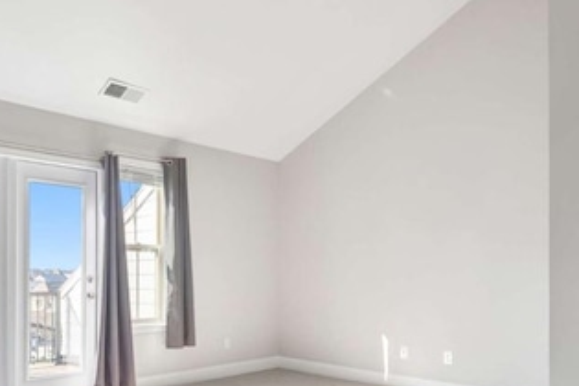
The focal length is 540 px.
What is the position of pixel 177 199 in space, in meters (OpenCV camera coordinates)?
(-1.14, 0.07, 5.37)

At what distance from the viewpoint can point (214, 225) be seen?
585 cm

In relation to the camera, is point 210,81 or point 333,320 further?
point 333,320

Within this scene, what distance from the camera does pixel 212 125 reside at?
5580 millimetres

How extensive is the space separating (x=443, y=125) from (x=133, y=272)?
10.6 ft

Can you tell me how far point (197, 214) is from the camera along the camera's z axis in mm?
5686

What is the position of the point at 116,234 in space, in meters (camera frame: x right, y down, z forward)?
(-1.56, 0.37, 4.70)

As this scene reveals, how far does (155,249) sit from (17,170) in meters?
1.62

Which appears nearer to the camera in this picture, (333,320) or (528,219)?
(528,219)

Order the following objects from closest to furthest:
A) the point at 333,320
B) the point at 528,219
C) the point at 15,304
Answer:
the point at 15,304 < the point at 528,219 < the point at 333,320

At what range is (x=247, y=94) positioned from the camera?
5.36 metres

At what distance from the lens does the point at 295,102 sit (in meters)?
5.76

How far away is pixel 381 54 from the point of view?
561cm

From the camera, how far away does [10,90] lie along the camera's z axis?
4139 mm

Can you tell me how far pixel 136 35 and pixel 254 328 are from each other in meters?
3.48

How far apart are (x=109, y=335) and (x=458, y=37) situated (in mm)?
4113

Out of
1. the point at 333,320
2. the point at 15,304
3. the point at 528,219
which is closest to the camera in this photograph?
the point at 15,304

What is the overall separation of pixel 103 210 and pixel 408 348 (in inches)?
126

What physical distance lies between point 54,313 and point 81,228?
81 centimetres

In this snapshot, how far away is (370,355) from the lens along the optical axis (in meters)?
5.60

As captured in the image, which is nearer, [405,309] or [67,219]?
[67,219]

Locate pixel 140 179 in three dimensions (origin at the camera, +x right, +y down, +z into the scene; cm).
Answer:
(-148, -13, 524)

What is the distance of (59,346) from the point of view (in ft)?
14.6
